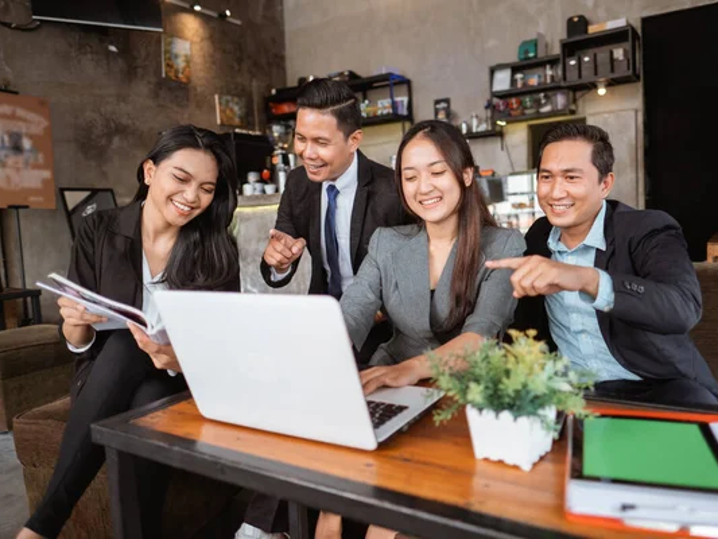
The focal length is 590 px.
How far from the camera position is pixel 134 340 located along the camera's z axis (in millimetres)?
1611

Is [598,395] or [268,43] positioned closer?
[598,395]

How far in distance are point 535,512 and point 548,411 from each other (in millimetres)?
142

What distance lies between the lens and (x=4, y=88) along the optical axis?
5.32 metres

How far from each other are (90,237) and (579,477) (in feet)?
5.57

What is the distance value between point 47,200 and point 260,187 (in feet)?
7.21

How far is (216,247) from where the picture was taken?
2.03m

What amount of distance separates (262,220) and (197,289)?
2708 millimetres

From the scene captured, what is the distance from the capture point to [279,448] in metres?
0.94

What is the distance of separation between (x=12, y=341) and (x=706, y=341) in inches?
132

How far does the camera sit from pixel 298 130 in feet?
7.64

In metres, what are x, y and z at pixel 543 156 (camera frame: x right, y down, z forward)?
(0.54, -0.33, 1.70)

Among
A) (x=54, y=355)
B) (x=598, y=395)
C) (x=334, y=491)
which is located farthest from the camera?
(x=54, y=355)

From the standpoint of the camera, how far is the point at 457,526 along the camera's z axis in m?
0.69

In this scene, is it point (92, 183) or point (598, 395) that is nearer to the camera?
point (598, 395)

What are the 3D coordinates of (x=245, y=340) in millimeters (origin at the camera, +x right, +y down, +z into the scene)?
(-171, 107, 891)

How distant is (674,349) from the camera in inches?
57.2

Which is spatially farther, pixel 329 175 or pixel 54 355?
pixel 54 355

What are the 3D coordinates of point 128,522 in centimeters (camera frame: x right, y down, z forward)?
(-41, 45, 105)

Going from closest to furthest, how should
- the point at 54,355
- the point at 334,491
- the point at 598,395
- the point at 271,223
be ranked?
the point at 334,491 → the point at 598,395 → the point at 54,355 → the point at 271,223

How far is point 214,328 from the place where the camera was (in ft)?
3.03

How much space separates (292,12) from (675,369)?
25.3 ft

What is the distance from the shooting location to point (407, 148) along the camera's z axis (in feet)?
5.52
